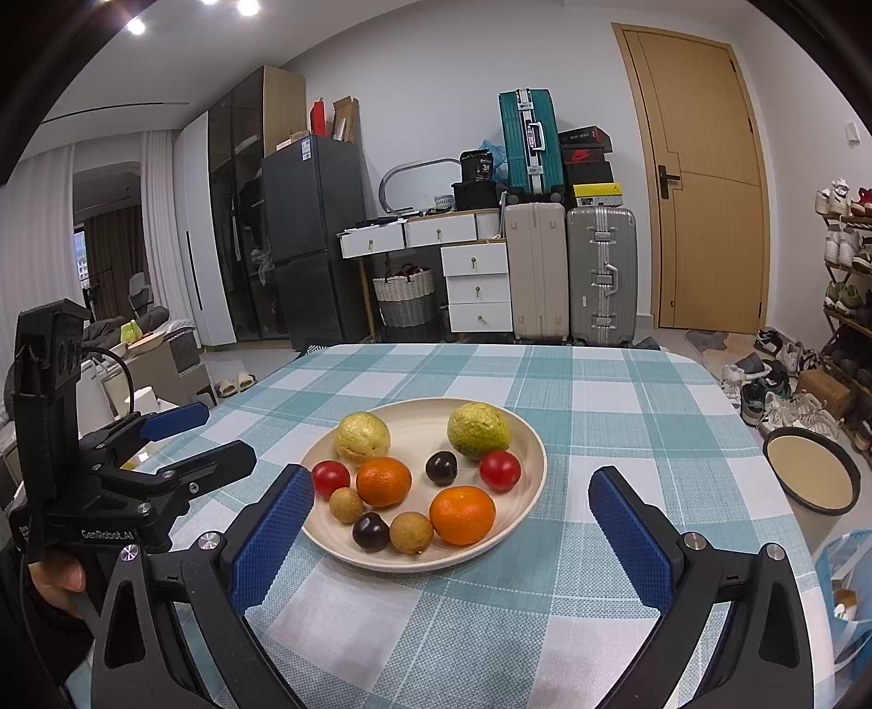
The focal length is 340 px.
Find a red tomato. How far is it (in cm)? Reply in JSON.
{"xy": [501, 468], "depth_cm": 23.2}
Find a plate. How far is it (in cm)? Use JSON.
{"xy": [416, 422], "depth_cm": 33.5}
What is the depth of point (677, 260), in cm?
213.8
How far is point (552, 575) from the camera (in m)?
0.17
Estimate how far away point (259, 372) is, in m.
2.45
